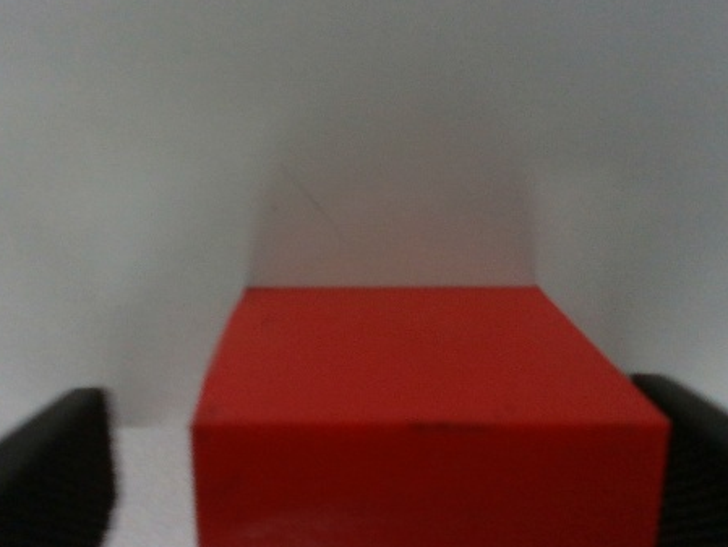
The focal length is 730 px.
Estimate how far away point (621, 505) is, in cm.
8.5
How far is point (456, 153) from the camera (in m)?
0.12
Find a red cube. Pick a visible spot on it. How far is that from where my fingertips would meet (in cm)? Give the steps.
Where the fingertips would meet: pixel (375, 467), depth: about 11.9 cm
Red cube: pixel (425, 427), depth: about 8.0 cm
Forward = object depth - fingertip depth = 8.0 - 11.9 = -3.9 cm
Right of the fingertips: about 0.3 cm
Down from the fingertips: about -1.5 cm
Distance = sqrt(forward^2 + right^2 + down^2) = sqrt((-3.9)^2 + 0.3^2 + (-1.5)^2) = 4.2 cm
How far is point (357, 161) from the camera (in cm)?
11.9
